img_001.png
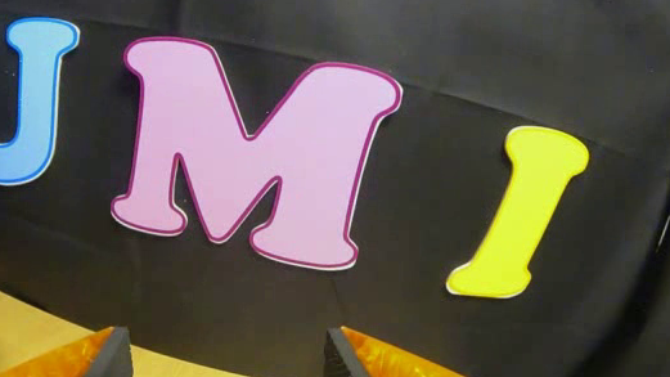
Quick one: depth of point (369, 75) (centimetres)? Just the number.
48.7

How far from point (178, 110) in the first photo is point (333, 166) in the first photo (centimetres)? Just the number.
21.9

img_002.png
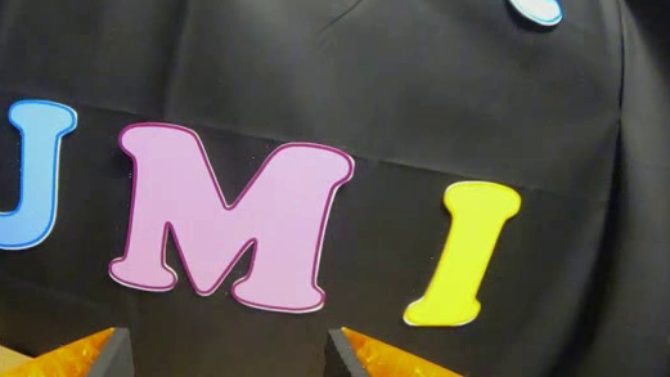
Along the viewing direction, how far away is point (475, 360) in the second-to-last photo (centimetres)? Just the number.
67.8

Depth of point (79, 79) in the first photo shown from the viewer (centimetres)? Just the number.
46.1

